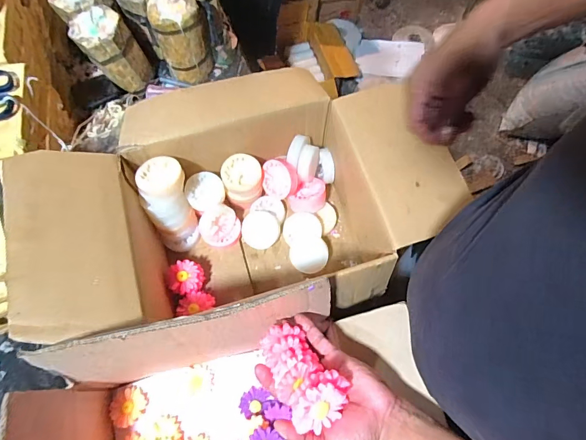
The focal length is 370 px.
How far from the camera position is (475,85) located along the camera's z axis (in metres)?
0.366

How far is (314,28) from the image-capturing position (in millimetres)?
1559

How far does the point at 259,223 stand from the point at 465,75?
0.400m

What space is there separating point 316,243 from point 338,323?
16.5 cm

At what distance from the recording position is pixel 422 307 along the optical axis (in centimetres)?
34.3

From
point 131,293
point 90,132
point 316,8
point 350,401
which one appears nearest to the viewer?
point 350,401

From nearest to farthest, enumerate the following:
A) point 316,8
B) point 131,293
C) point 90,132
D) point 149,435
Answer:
point 131,293
point 149,435
point 90,132
point 316,8

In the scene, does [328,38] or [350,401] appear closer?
[350,401]

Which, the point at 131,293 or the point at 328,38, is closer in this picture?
the point at 131,293

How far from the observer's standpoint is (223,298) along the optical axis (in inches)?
24.51

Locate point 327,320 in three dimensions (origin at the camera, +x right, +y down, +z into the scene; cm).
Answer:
(4.6, 13.6, 49.5)

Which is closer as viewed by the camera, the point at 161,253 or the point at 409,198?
the point at 409,198

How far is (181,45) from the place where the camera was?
0.702 meters

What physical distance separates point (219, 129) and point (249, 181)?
0.098 m

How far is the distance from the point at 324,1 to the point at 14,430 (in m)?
1.699

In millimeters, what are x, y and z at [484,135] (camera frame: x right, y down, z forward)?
(839, -370, 1601)

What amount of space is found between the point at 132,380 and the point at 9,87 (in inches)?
17.97

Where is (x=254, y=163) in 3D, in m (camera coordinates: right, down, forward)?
(-0.065, -0.098, 0.636)

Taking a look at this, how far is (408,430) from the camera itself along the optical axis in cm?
36.3

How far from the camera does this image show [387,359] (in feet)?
1.482

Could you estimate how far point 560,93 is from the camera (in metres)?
1.417

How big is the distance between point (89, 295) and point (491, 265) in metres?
0.437

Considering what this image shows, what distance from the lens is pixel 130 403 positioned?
55.6cm
